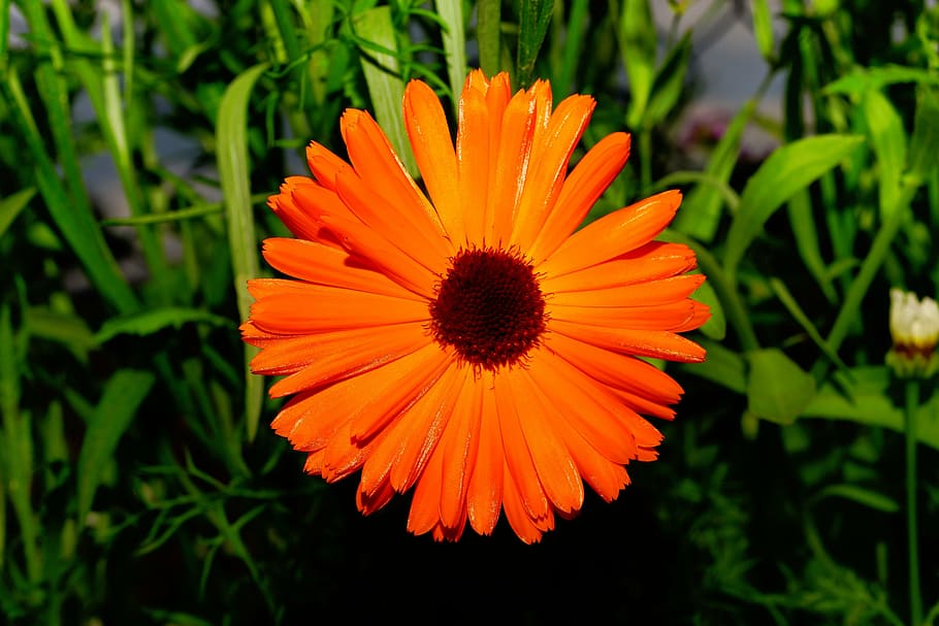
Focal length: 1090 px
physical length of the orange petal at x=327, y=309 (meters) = 0.025
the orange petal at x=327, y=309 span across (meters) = 0.006
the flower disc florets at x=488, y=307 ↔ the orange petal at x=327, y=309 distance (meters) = 0.025
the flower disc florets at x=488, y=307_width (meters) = 0.017
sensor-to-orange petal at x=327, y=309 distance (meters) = 0.151
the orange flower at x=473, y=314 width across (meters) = 0.066
